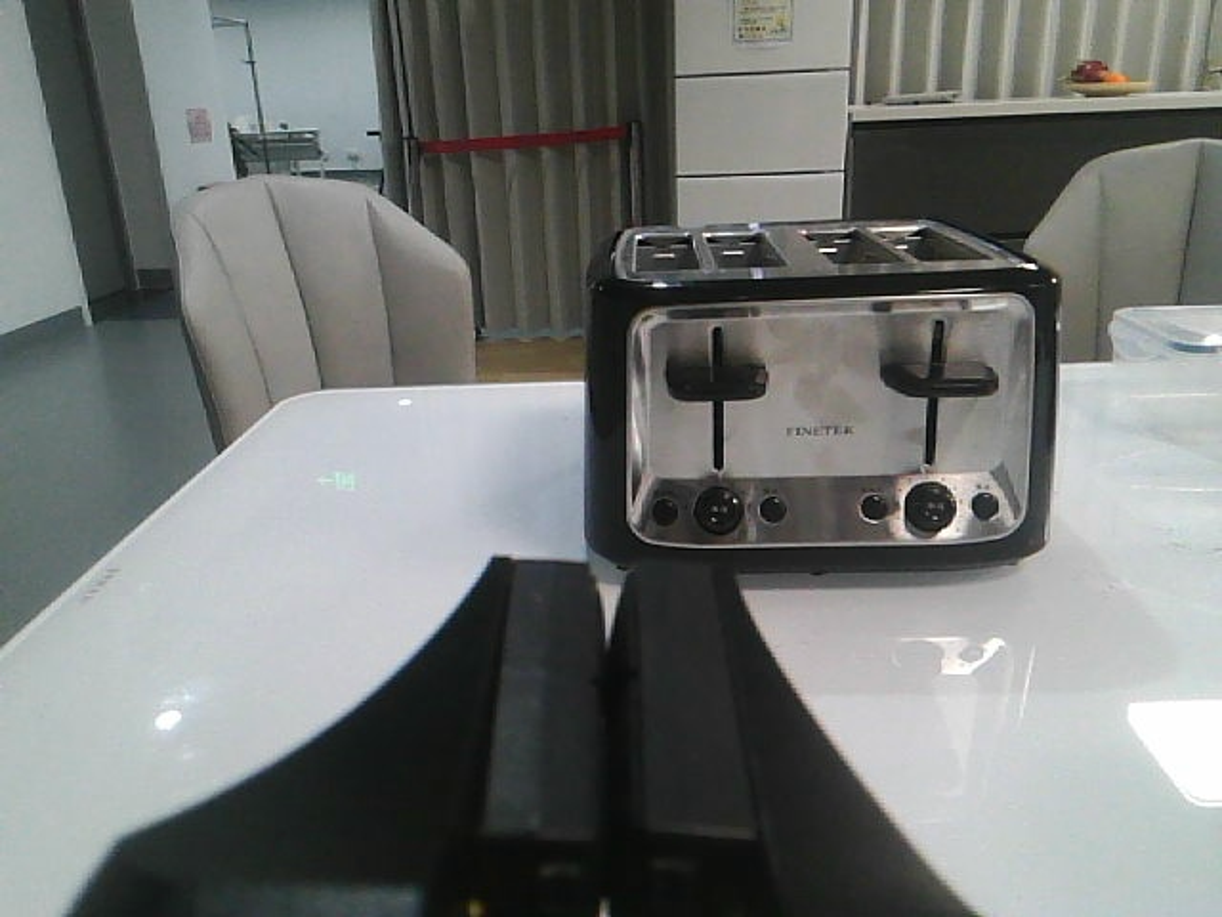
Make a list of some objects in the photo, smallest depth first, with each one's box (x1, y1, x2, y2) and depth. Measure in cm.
1. black silver toaster: [586, 220, 1058, 571], 50.2 cm
2. clear plastic container: [1109, 306, 1222, 361], 71.2 cm
3. beige upholstered chair: [174, 176, 475, 447], 154.7 cm
4. beige upholstered chair: [1025, 139, 1222, 361], 158.4 cm

